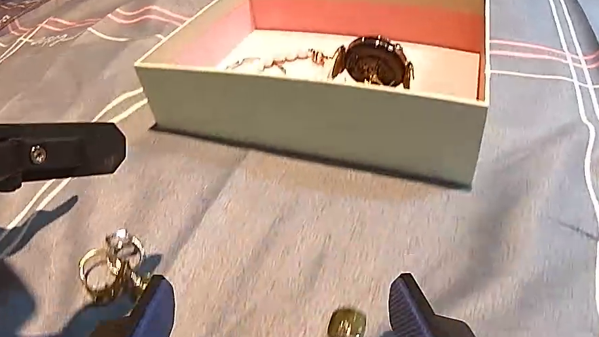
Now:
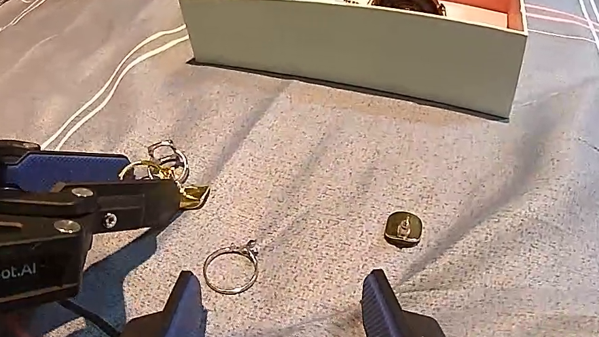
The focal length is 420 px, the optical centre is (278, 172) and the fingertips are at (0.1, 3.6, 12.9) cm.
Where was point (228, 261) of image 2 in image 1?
out of view
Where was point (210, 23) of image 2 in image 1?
[168, 94]
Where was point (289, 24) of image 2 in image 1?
[245, 98]
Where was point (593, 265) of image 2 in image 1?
out of view
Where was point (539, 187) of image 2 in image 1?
[493, 275]
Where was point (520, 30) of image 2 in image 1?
[481, 97]
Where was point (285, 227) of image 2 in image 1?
[233, 322]
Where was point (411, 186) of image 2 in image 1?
[360, 277]
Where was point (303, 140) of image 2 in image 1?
[256, 224]
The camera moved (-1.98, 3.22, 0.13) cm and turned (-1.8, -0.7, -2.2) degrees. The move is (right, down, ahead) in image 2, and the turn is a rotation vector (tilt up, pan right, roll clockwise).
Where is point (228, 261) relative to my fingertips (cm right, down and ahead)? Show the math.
In image 1: out of view, so can't triangulate
Estimated depth ≈ 14.6 cm
Right of the camera = (x − centre x) × depth ÷ focal length = (228 − 278) × 14.6 ÷ 420 = -1.7 cm
Down from the camera = (y − centre y) × depth ÷ focal length = (261 − 172) × 14.6 ÷ 420 = 3.1 cm
From the fingertips = (right, down, depth) − fingertips = (-1.7, 3.1, 14.6) − (0.1, 3.6, 12.9) = (-1.8, -0.5, 1.7) cm
If I closed now, would that point be between the fingertips? no
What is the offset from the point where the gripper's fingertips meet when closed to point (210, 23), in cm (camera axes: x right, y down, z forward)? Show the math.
In image 1: (168, 94)
Lens distortion: too large to triangulate
Estimated depth ≈ 23.7 cm
Right of the camera ≈ -4.0 cm
Down from the camera ≈ -8.9 cm
From the fingertips = (right, down, depth) − fingertips = (-4.0, -8.9, 23.7) − (0.1, 3.6, 12.9) = (-4.1, -12.5, 10.8) cm
If I closed now, would that point be between the fingertips? no
